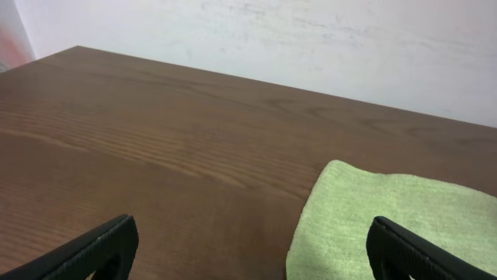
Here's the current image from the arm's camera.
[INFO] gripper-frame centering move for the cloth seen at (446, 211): right: 26.7 centimetres / down: 16.4 centimetres
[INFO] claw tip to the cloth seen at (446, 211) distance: 36.8 centimetres
